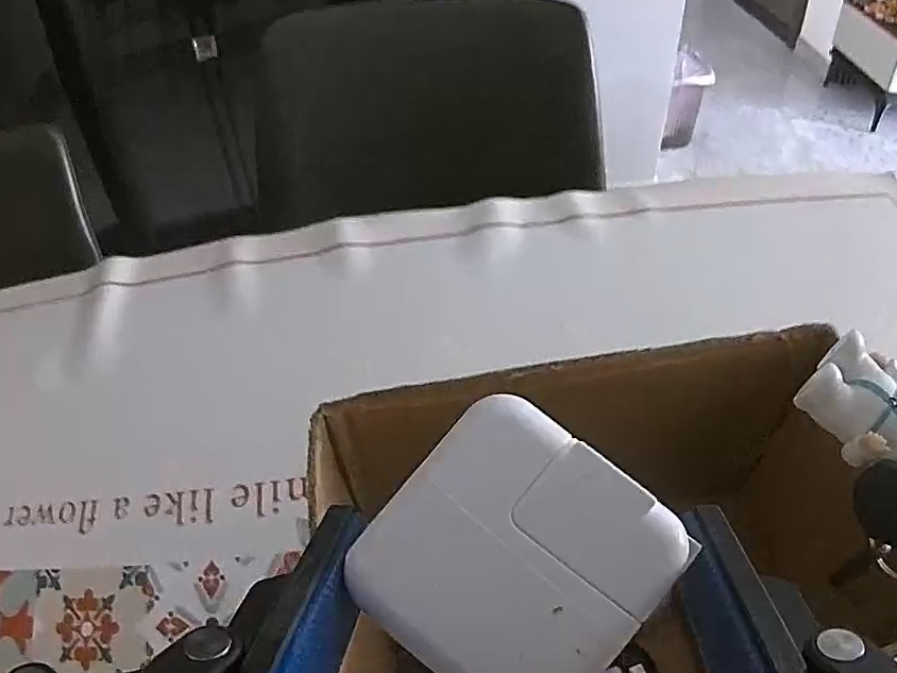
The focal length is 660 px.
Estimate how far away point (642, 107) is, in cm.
149.5
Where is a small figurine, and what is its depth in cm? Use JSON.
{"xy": [857, 394], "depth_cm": 13.6}
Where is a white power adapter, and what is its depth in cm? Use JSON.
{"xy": [520, 558], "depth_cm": 9.5}
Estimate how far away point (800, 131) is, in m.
2.094
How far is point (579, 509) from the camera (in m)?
0.098
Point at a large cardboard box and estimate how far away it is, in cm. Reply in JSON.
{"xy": [703, 419], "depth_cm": 31.4}
